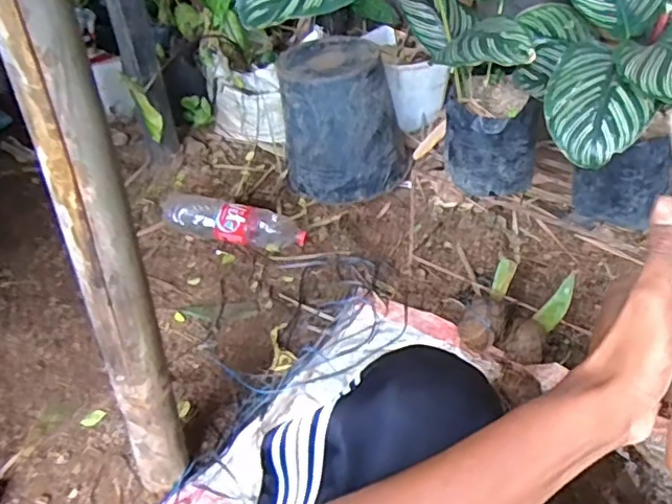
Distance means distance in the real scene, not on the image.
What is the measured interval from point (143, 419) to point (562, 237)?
3.056 ft

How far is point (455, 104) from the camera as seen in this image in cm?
89.8

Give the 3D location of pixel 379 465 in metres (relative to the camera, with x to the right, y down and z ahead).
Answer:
(0.029, 0.131, 0.369)

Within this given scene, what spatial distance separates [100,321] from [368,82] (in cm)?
85.2

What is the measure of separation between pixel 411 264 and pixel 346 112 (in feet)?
1.241

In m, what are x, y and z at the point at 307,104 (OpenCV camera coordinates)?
(-0.060, -0.343, 1.353)

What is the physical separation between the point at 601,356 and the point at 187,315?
99.1 centimetres

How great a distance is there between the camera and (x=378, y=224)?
1.408 metres

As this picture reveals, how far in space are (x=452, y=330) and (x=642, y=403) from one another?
80.5 centimetres

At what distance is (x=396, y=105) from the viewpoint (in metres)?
1.654

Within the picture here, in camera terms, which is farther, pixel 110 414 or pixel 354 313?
pixel 354 313

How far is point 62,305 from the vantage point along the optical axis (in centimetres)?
127.2

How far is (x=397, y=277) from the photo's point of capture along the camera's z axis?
124.1 cm

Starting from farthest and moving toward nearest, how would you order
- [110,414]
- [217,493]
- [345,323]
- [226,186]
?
[226,186], [345,323], [110,414], [217,493]

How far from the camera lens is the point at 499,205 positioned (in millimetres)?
1416

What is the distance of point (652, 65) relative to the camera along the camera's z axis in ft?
2.055

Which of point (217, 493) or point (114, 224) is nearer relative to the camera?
point (114, 224)

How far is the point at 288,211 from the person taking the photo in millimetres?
1497

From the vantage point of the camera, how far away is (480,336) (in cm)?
104.0

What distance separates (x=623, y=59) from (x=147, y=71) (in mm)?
1178

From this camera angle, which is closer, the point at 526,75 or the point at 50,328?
the point at 526,75

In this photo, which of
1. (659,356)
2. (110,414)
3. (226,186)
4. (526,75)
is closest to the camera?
(659,356)

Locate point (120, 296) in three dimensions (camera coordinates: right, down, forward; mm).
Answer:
(-226, 45, 670)
